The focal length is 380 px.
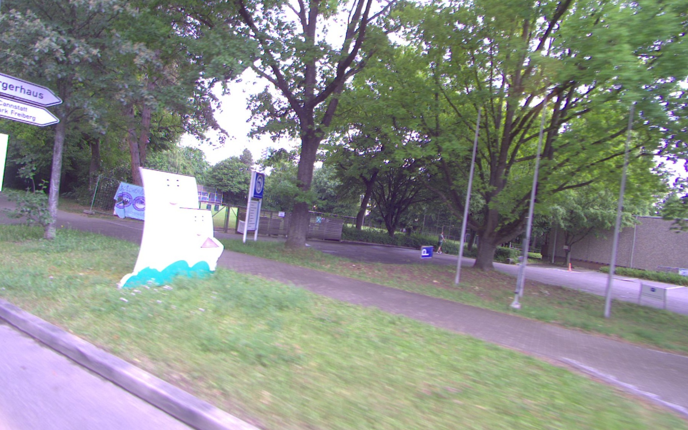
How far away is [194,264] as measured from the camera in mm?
6735

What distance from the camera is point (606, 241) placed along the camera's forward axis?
30491 millimetres

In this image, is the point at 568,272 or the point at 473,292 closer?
the point at 473,292

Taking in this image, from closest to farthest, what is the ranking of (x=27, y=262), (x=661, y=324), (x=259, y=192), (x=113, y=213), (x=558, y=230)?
(x=27, y=262)
(x=661, y=324)
(x=259, y=192)
(x=113, y=213)
(x=558, y=230)

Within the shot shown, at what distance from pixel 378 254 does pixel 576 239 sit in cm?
2133

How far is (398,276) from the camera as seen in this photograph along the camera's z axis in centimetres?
1244

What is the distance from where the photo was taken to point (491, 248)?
54.3 ft

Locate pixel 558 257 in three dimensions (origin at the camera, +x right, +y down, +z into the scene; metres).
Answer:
(18.82, 3.62, 33.17)

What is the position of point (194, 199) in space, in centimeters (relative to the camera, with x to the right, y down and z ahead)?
(-259, -26, 659)

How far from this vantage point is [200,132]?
27796 mm

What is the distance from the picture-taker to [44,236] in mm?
8633

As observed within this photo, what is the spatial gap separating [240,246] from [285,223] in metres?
10.7

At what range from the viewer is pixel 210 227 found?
6.93m

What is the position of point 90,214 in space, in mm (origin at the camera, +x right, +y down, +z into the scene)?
(-12896, -7, 19291)

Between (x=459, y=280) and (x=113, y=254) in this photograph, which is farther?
(x=459, y=280)

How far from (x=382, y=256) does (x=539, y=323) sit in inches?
459

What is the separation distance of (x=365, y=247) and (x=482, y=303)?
621 inches

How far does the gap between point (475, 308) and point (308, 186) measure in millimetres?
8134

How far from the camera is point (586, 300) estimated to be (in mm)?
12713

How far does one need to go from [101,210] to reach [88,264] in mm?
16638

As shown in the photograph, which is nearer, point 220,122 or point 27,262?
point 27,262

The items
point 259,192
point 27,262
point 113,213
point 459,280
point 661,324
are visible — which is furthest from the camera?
point 113,213

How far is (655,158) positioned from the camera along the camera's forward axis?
585 inches
